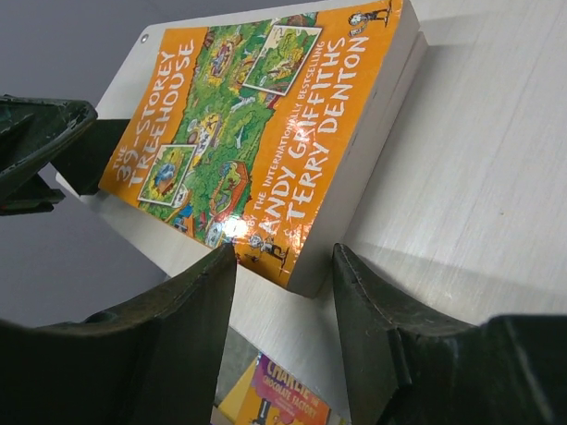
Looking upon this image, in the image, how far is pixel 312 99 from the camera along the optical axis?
0.514ft

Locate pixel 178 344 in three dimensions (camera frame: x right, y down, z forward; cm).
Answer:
(-2.3, 3.0, 8.3)

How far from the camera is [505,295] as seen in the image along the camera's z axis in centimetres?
11.3

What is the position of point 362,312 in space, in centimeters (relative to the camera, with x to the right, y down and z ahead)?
(1.8, 2.3, 8.5)

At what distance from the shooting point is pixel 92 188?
30.0 centimetres

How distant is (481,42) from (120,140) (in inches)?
9.22

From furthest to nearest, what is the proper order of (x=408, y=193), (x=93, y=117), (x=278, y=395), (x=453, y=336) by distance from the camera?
(x=278, y=395), (x=93, y=117), (x=408, y=193), (x=453, y=336)

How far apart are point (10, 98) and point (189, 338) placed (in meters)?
0.212

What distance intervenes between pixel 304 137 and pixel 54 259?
66.4cm

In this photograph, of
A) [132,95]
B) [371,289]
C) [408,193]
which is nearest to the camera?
[371,289]

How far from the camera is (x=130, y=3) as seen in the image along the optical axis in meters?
0.655

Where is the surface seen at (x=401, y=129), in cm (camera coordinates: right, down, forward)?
(5.2, -3.7, 15.9)

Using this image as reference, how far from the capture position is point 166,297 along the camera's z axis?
0.297 ft

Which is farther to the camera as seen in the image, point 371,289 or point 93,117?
point 93,117

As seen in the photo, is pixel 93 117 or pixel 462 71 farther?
pixel 93 117

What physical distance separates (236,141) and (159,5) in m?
0.645

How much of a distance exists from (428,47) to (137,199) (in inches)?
7.13

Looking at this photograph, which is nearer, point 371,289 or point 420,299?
point 371,289

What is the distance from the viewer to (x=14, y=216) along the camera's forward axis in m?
0.599

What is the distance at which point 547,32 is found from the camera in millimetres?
135

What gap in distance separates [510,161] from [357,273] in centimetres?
7.2

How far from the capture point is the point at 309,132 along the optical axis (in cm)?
15.1

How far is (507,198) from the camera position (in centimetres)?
12.3
